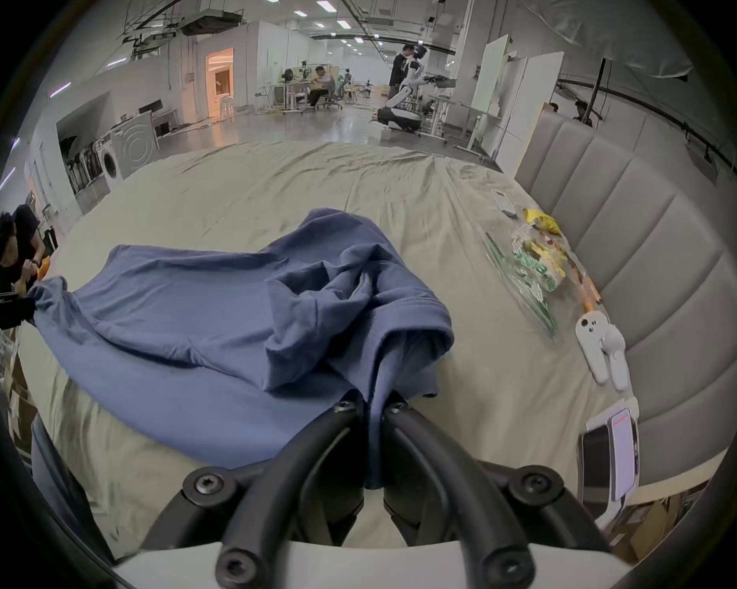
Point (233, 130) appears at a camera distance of 3.05m.
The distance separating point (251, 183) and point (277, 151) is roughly 0.26m.
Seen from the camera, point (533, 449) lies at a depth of 0.18m.
